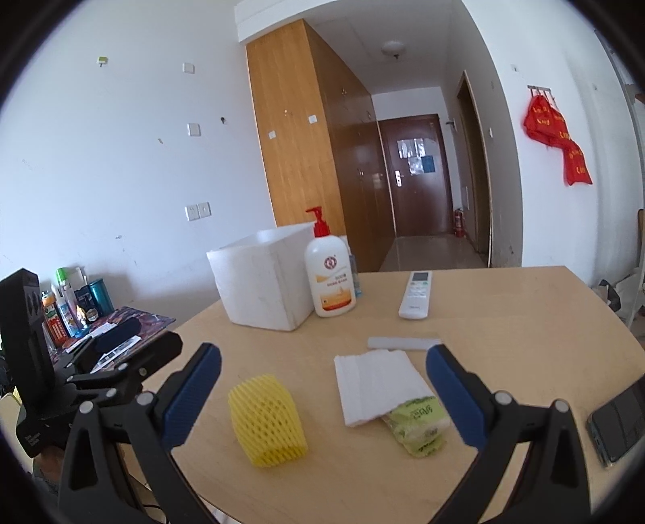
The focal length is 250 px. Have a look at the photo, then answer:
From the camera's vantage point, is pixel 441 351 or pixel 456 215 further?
pixel 456 215

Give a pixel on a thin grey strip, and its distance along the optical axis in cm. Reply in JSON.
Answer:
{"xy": [403, 344], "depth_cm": 32.4}

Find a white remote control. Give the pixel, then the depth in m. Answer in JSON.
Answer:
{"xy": [415, 294], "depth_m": 0.424}

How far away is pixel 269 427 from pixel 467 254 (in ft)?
10.248

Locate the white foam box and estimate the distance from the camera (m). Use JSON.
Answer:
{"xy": [262, 290], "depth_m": 0.414}

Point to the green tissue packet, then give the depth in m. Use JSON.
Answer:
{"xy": [419, 427], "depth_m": 0.171}

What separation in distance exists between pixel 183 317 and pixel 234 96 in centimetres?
162.0

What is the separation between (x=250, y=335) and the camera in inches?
17.20

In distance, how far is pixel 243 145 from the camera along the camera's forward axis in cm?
159.4

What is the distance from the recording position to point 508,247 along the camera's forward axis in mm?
1520

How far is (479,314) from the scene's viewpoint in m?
0.350

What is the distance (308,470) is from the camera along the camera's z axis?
175 mm

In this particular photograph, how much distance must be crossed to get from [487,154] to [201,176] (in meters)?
2.291

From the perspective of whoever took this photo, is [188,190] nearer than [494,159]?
Yes

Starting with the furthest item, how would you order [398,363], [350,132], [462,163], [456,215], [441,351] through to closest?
[456,215] → [462,163] → [350,132] → [398,363] → [441,351]

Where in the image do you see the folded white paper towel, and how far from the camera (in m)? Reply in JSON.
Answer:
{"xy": [373, 385], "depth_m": 0.249}

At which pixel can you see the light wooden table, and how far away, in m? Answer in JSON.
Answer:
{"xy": [504, 331], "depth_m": 0.291}

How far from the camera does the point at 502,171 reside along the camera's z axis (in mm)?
1398

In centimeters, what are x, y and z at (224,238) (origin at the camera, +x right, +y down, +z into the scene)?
(-62.9, -22.9, 148.1)

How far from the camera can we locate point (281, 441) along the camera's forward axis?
183mm

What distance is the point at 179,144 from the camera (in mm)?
1094

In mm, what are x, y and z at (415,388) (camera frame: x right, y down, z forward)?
(93, 115, 218)

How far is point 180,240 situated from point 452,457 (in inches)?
54.91
